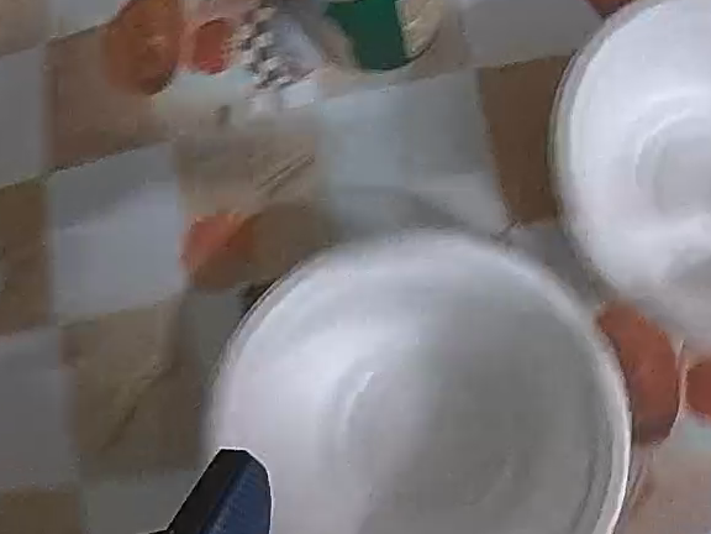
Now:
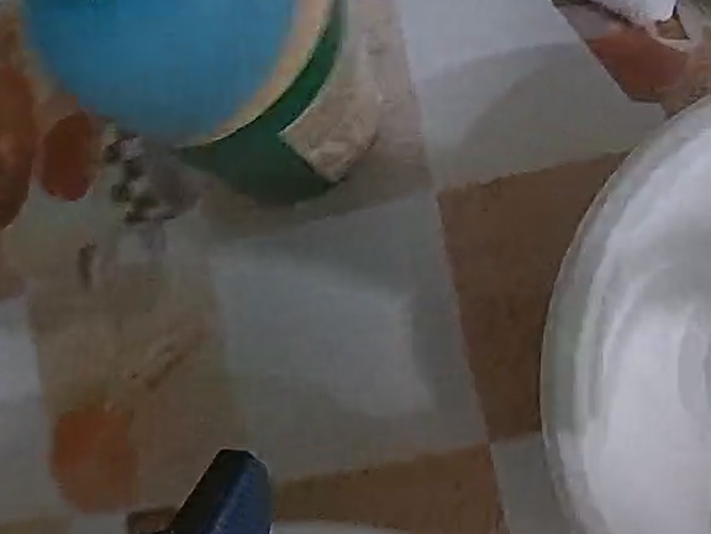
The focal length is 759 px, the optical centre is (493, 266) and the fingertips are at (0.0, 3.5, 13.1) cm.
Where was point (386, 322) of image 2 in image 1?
[441, 149]
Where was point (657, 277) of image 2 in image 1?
[615, 115]
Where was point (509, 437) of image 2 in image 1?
[524, 224]
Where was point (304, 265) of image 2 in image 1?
[387, 112]
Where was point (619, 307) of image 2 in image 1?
[592, 134]
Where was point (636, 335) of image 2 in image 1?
[606, 154]
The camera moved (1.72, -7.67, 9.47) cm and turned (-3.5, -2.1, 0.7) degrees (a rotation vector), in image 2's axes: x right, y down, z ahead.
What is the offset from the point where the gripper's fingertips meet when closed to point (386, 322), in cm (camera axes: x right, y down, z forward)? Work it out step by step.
Match in image 1: (441, 149)
Lens distortion: small
Without the rotation = (441, 149) rotated by (3.5, 2.1, -0.7) degrees = (467, 102)
Shift in y = 102 - 322 = -220 px
Pixels from centre = 102 - 266 = -164 px
Depth = (focal length * move down - pixels from centre * move ahead) / shift = (759 * (-7.67) - (-164) * 9.47) / (-220) = (-5821.53 - (-1553.08)) / (-220) = -4268.45 / (-220) = 19.4 cm
Right of the camera = (x - centre x) * depth / focal length = (386 - 493) * 19.4 / 759 = -2.7 cm
Down from the camera = (y - centre y) * depth / focal length = (322 - 266) * 19.4 / 759 = 1.4 cm
Offset = (right, down, depth) - fingertips = (-2.7, 1.4, 19.4) - (0.0, 3.5, 13.1) = (-2.7, -2.1, 6.3) cm
Would the fingertips close on that exact spot? no
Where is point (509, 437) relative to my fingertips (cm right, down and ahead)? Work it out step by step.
Match in image 1: (524, 224)
Lens distortion: small
Without the rotation = (524, 224) rotated by (3.5, 2.1, -0.7) degrees = (551, 177)
Shift in y = 177 - 437 = -260 px
Pixels from centre = 177 - 266 = -89 px
Depth = (focal length * move down - pixels from centre * move ahead) / shift = (759 * (-7.67) - (-89) * 9.47) / (-260) = (-5821.53 - (-842.83)) / (-260) = -4978.7 / (-260) = 19.1 cm
Right of the camera = (x - centre x) * depth / focal length = (509 - 493) * 19.1 / 759 = 0.4 cm
Down from the camera = (y - centre y) * depth / focal length = (437 - 266) * 19.1 / 759 = 4.3 cm
Offset = (right, down, depth) - fingertips = (0.4, 4.3, 19.1) - (0.0, 3.5, 13.1) = (0.4, 0.8, 6.0) cm
Would the fingertips close on that exact spot? no
